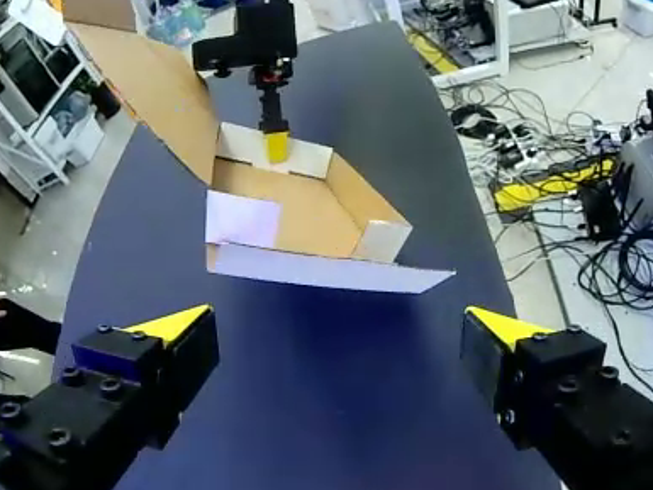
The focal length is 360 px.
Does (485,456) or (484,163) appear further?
(484,163)

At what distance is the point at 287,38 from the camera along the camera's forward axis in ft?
1.063

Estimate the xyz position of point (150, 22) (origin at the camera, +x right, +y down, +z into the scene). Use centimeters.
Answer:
(-199.6, -233.5, 302.4)

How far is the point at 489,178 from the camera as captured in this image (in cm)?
121.5

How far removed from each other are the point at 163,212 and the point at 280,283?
0.910ft

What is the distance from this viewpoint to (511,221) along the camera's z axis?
1.089 metres

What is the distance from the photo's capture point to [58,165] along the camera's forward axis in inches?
94.33

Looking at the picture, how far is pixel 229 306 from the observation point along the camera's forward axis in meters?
0.420

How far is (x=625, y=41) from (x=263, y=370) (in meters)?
2.462

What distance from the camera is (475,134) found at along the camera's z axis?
53.03 inches

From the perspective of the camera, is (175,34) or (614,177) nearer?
(614,177)

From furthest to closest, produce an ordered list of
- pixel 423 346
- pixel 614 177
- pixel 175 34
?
pixel 175 34 > pixel 614 177 > pixel 423 346

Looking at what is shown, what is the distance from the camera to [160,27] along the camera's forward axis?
9.666 feet

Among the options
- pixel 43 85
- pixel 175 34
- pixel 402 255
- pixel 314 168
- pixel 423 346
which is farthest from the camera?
pixel 175 34

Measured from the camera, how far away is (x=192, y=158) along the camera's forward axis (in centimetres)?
20.3

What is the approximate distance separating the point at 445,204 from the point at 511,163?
3.371 feet

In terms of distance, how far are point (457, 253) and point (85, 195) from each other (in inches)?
108.37

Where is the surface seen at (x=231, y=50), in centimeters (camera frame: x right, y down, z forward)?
(-9.8, -19.2, 31.2)

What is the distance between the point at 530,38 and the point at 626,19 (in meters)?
0.943

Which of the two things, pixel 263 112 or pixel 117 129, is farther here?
pixel 117 129

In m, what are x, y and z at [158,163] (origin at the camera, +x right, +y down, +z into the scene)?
(-0.334, -0.150, 0.640)

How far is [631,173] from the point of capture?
2.534ft

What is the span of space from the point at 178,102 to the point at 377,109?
348mm
